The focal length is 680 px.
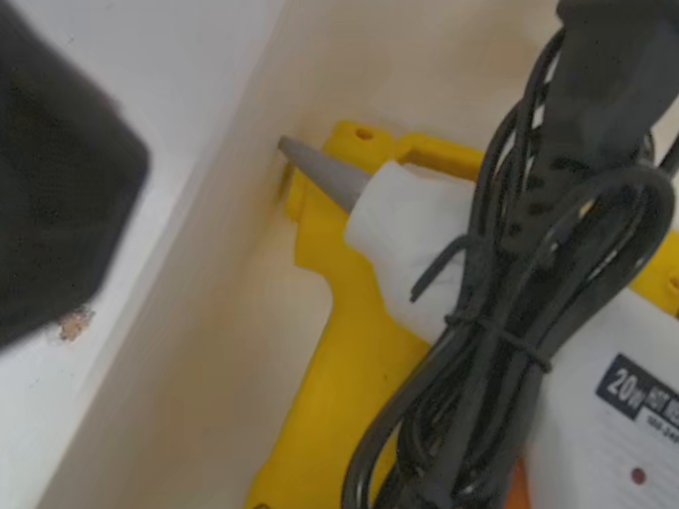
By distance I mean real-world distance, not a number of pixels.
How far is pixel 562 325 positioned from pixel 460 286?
18 mm

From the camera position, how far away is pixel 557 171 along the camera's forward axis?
4.60 inches

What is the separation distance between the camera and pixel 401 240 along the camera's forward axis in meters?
0.13

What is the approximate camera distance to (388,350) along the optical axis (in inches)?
5.32

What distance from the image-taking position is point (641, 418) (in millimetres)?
116

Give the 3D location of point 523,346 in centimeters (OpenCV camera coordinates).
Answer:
(2.8, 1.4, 11.0)

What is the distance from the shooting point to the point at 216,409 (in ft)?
0.54

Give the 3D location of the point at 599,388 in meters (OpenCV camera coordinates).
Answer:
(0.042, 0.021, 0.116)

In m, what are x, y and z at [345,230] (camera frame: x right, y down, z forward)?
(0.001, -0.004, 0.142)

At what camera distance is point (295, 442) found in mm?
131

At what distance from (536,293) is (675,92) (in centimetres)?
3.7

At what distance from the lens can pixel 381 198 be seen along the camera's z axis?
13.4 centimetres

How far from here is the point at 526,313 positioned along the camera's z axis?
0.11m

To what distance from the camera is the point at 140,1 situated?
0.654 feet
